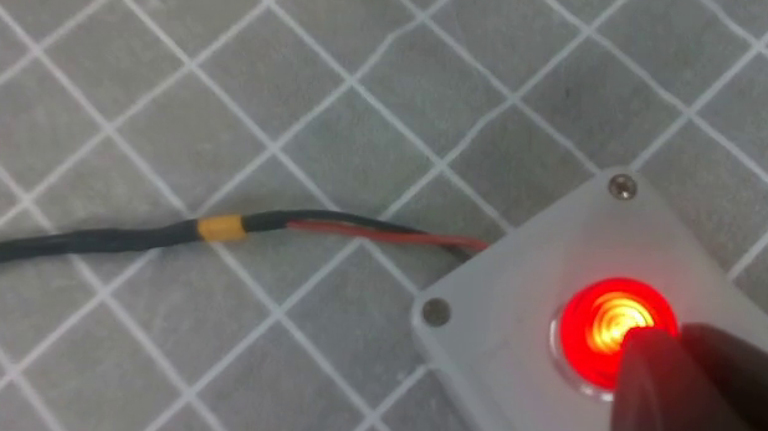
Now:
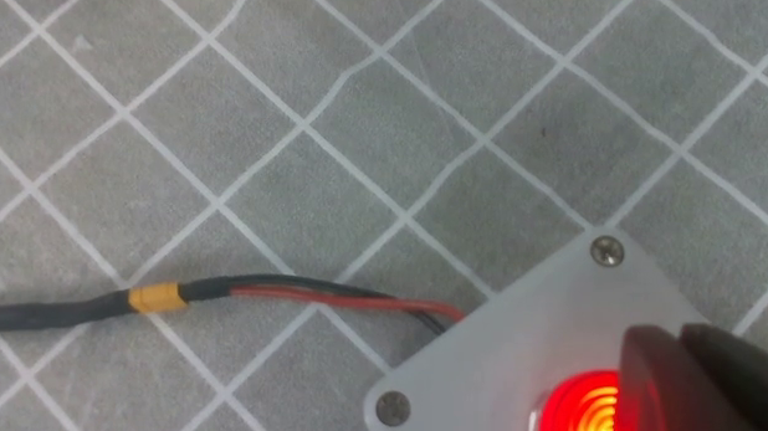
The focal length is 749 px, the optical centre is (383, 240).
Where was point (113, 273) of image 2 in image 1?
[181, 206]
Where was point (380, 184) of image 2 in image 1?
[419, 135]
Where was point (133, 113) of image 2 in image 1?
[200, 66]
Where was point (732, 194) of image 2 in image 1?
[734, 153]
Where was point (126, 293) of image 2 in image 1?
[194, 223]
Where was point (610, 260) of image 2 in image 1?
[625, 194]
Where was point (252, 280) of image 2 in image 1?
[305, 215]
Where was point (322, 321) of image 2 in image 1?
[364, 253]
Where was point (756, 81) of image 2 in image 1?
[759, 53]
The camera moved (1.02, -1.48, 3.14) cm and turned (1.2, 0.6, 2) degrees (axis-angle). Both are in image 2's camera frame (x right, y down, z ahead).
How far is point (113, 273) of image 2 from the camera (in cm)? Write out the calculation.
In image 1: (181, 206)
Lens distortion: small
Without the rotation = (181, 206) rotated by (-1.2, -0.6, -2) degrees = (172, 229)
Disparity in x = 172 - 113 = 59 px
Pixels from centre = 172 - 383 = -211 px
Depth = (focal length * move right - pixels from centre * move ahead) / disparity = (749 * 1.02 - (-211) * 3.14) / 59 = (763.98 - (-662.54)) / 59 = 1426.52 / 59 = 24.2 cm
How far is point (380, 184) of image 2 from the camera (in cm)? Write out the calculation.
In image 1: (419, 135)
Lens distortion: small
Without the rotation = (419, 135) rotated by (-1.2, -0.6, -2) degrees = (408, 150)
Disparity in y = 150 - 184 = -34 px
Pixels from centre = 150 - 240 = -90 px
Depth = (focal length * move down - pixels from centre * move ahead) / disparity = (749 * (-1.48) - (-90) * 3.14) / (-34) = (-1108.52 - (-282.6)) / (-34) = -825.92 / (-34) = 24.3 cm
